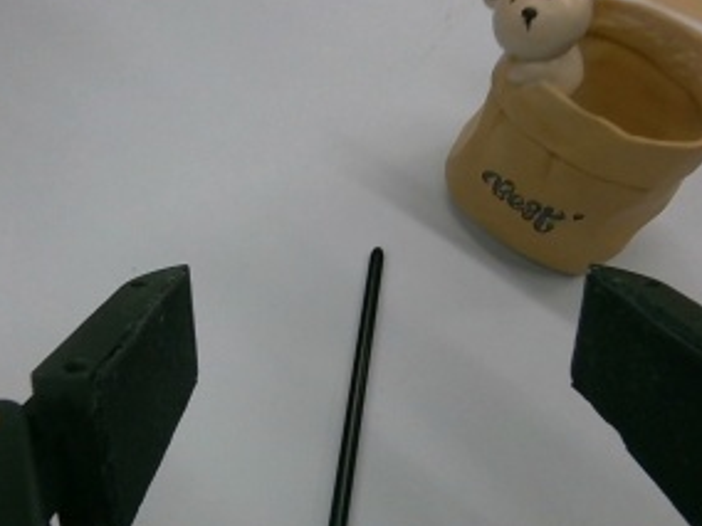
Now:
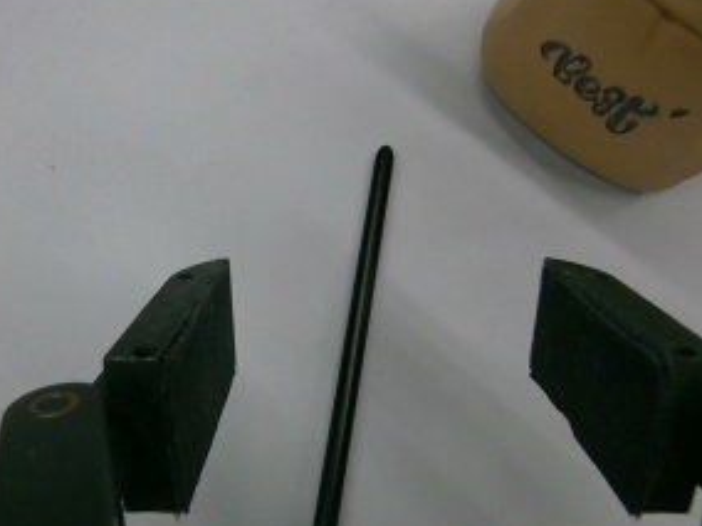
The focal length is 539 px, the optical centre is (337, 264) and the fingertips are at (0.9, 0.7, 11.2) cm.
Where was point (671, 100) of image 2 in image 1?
[570, 208]
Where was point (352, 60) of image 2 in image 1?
[351, 186]
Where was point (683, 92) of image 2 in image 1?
[577, 203]
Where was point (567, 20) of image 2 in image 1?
[495, 158]
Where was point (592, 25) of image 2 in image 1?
[511, 161]
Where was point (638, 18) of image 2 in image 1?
[537, 157]
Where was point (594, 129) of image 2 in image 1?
[527, 230]
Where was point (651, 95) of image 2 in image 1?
[557, 205]
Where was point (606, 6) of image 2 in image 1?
[517, 149]
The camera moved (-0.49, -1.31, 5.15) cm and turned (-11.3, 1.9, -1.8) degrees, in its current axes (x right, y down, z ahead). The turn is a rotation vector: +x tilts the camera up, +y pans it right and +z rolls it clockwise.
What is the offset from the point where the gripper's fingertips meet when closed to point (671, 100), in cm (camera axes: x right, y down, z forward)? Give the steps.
Match in image 1: (570, 208)
Lens distortion: small
With the camera's turn undone = (570, 208) rotated by (11.3, -1.9, 1.8) degrees = (561, 106)
Disparity in x = 561 - 671 = -110 px
Pixels from centre = 561 - 337 = 224 px
Depth = (focal length × move right - pixels from centre × move ahead) / disparity = (539 × (-0.49) - 224 × 5.15) / (-110) = (-264.11 - 1153.6) / (-110) = -1417.71 / (-110) = 12.9 cm
Right of the camera = (x - centre x) × depth / focal length = (671 - 337) × 12.9 / 539 = 8.0 cm
Down from the camera = (y - centre y) × depth / focal length = (100 - 264) × 12.9 / 539 = -3.9 cm
Offset = (right, down, depth) - fingertips = (8.0, -3.9, 12.9) - (0.9, 0.7, 11.2) = (7.1, -4.6, 1.7) cm
Is that point where the fingertips would close? no
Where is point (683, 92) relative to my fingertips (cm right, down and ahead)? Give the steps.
Match in image 1: (577, 203)
Lens distortion: small
With the camera's turn undone = (577, 203) rotated by (11.3, -1.9, 1.8) degrees = (569, 101)
Disparity in x = 569 - 683 = -114 px
Pixels from centre = 569 - 337 = 232 px
Depth = (focal length × move right - pixels from centre × move ahead) / disparity = (539 × (-0.49) - 232 × 5.15) / (-114) = (-264.11 - 1194.8) / (-114) = -1458.91 / (-114) = 12.8 cm
Right of the camera ≈ 8.4 cm
Down from the camera ≈ -4.1 cm
Offset = (right, down, depth) - fingertips = (8.4, -4.1, 12.8) - (0.9, 0.7, 11.2) = (7.5, -4.8, 1.6) cm
Is that point where the fingertips would close? no
